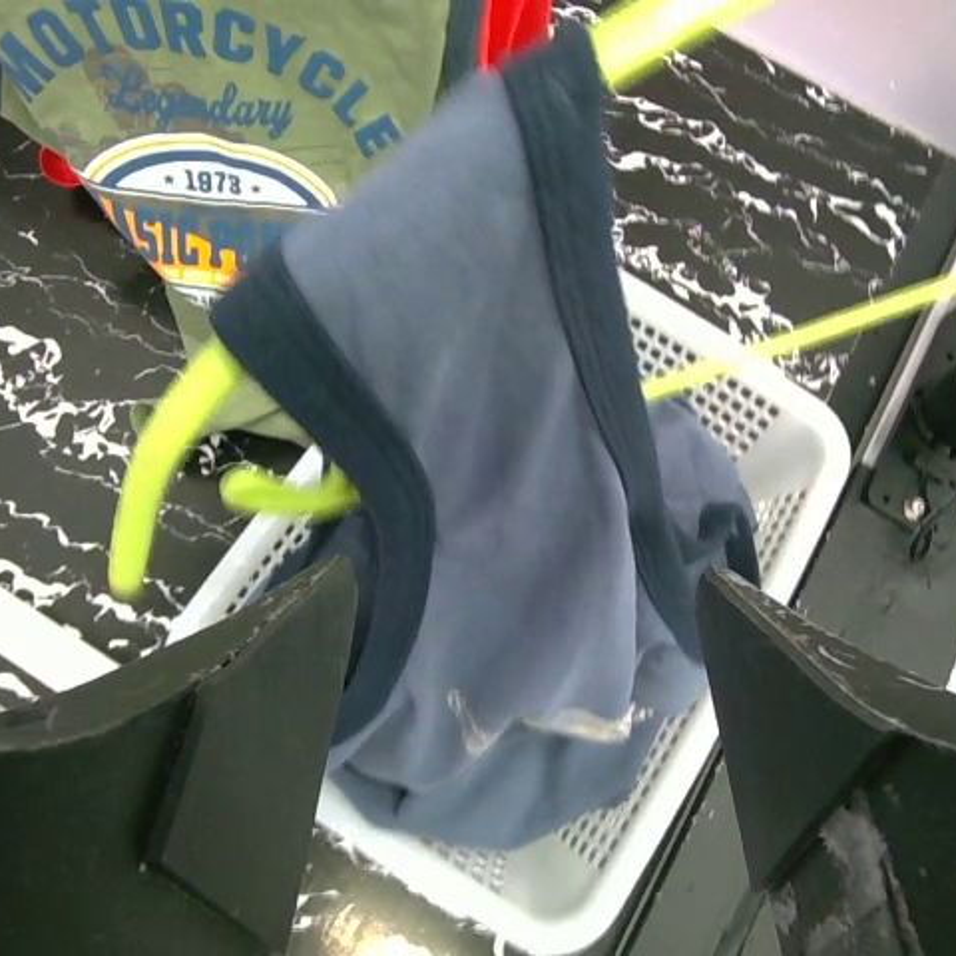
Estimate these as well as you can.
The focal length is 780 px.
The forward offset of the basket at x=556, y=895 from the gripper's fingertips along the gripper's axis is 1.3 centimeters.
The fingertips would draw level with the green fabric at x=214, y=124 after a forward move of 35.7 centimeters.
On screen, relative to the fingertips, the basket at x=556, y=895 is lower.
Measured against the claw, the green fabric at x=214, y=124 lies left.
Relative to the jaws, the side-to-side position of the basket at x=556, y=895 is 1.1 centimeters to the right.
